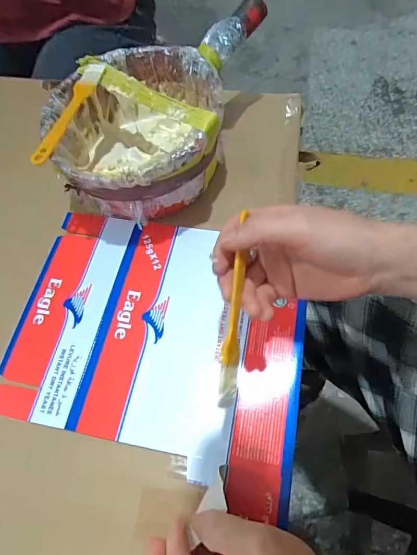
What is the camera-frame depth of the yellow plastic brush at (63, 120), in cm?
37.6
